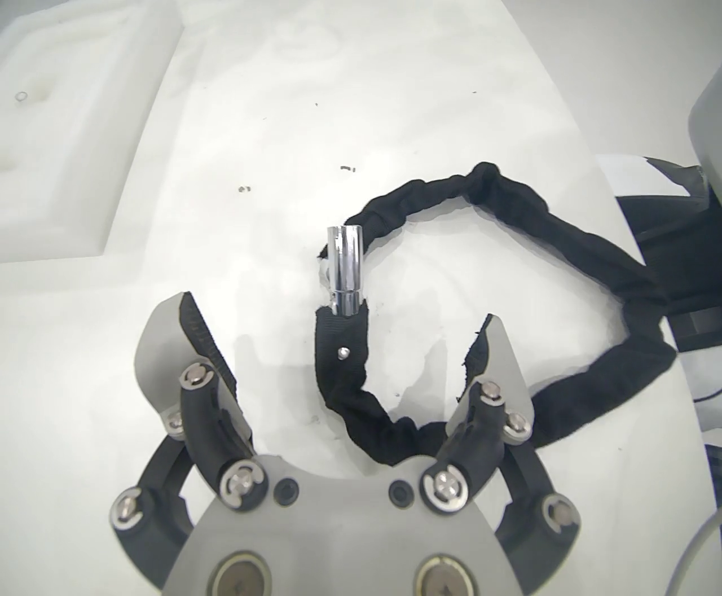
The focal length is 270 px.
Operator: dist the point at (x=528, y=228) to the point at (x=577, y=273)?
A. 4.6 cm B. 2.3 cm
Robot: A
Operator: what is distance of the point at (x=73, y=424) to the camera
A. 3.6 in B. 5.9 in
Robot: B
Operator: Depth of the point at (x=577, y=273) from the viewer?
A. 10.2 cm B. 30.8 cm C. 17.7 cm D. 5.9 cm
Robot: C
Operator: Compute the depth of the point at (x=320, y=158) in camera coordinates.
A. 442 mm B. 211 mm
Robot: B
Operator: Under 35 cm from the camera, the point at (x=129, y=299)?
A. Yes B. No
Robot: A
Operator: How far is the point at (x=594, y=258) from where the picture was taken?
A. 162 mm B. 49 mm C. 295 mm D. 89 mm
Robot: A
